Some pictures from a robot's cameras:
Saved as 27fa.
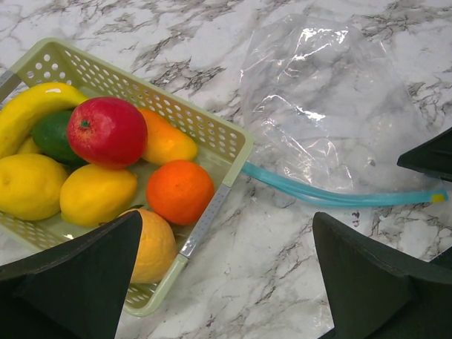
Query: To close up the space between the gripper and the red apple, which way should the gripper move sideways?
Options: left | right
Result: left
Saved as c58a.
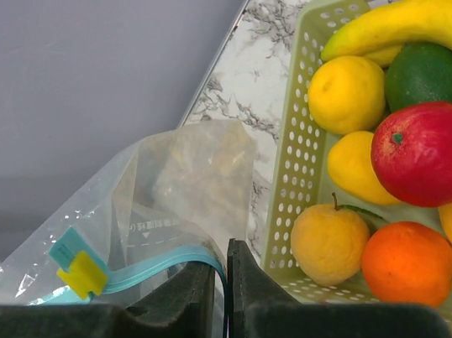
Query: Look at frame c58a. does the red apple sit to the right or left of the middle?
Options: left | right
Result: right
